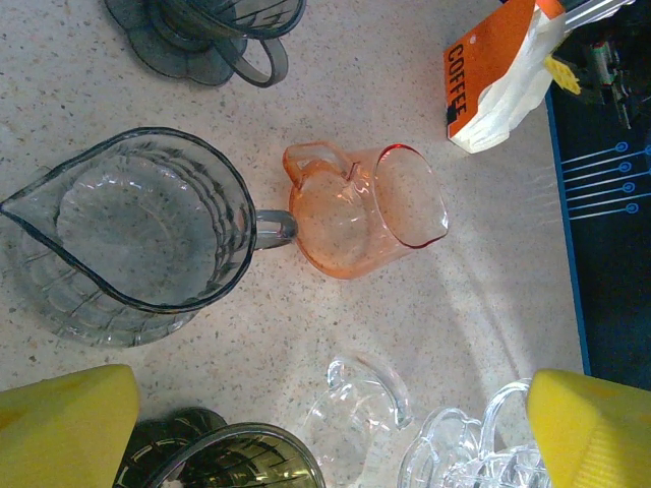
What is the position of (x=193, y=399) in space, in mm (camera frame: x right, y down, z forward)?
(-82, 97, 246)

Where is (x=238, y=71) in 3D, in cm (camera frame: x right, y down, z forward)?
(-5.9, -11.7, 26.9)

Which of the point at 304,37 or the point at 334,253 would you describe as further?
the point at 304,37

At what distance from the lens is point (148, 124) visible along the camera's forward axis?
0.831 feet

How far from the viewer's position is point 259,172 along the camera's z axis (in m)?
0.30

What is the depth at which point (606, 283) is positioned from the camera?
2.251 feet

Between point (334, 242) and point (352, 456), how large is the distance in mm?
175

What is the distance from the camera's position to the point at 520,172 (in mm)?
608

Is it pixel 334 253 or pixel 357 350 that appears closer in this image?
pixel 334 253

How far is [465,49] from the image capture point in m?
0.48

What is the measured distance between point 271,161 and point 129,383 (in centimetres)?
24.1

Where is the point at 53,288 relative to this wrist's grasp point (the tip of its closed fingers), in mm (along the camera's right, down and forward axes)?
(-119, -15, 77)

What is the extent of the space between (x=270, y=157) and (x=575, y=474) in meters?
0.28

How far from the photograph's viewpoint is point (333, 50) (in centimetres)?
37.7

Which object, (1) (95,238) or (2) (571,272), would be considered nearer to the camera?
(1) (95,238)

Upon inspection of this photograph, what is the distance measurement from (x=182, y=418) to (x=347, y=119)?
283 millimetres

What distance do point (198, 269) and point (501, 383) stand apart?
1.352ft

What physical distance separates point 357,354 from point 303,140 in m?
0.19

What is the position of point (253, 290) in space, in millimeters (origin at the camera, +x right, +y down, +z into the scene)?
(-51, 34, 285)

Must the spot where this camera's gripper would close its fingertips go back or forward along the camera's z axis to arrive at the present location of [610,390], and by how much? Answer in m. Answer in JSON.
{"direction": "back", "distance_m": 0.017}

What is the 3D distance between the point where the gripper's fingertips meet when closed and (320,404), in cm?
23.2

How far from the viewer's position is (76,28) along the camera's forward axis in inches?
9.23

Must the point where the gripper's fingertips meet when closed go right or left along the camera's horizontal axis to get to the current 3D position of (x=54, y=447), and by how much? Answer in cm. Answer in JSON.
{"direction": "left", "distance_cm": 4.8}

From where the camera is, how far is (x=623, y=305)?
2.184 ft

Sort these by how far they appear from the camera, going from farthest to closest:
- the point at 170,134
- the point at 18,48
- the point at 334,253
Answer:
1. the point at 334,253
2. the point at 18,48
3. the point at 170,134

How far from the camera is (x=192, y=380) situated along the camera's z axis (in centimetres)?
24.7

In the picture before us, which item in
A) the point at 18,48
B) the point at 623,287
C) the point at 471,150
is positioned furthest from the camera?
the point at 623,287
